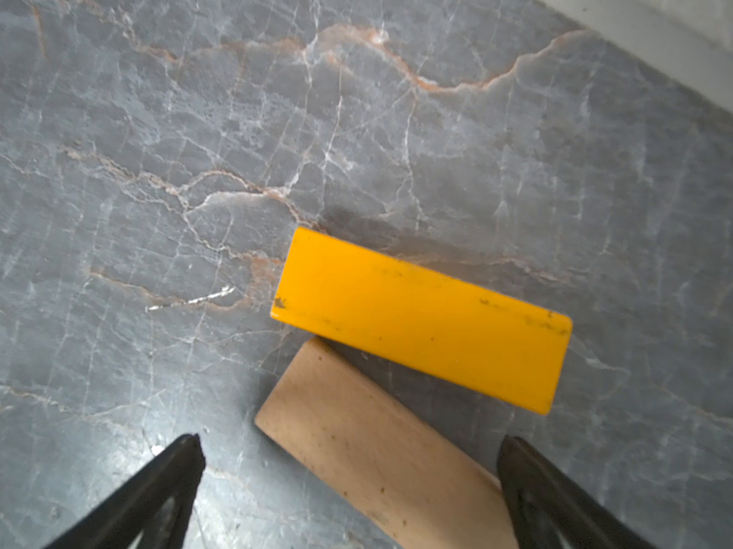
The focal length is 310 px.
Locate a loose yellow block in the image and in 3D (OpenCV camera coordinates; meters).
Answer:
(420, 318), at (0.016, 0.013, 0.096)

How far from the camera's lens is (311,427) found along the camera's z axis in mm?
94

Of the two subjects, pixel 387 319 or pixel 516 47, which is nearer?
pixel 387 319

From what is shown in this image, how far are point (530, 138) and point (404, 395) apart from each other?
98mm

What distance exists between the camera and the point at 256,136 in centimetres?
11.5

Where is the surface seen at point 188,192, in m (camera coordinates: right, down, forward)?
(-0.067, -0.029, 0.114)

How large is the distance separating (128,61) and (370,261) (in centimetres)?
12.3

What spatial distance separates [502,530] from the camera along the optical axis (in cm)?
9.3

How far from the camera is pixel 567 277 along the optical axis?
0.111m

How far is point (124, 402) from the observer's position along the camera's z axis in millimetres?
109

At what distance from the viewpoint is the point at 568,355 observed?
109mm

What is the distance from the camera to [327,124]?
0.115 meters

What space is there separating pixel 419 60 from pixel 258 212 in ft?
0.264

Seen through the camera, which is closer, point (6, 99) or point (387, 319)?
point (387, 319)

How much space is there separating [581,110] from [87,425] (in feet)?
0.690

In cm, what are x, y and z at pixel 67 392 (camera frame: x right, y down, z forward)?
(-11.2, 4.1, 11.0)

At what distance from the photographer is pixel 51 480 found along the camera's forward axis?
0.108 meters
